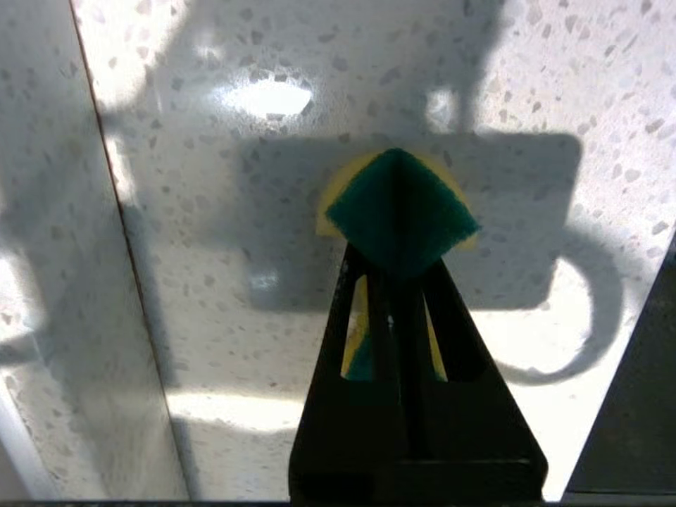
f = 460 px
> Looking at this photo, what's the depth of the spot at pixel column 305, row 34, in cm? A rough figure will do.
approximately 12 centimetres
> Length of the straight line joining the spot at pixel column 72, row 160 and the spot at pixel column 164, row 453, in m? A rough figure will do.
approximately 0.12 metres
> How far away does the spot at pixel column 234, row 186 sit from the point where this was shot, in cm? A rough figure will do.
approximately 14 centimetres
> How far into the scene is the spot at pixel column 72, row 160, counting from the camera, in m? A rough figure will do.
approximately 0.12 metres
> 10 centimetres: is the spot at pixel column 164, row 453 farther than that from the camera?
yes
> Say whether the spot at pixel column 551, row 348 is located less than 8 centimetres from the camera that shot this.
no
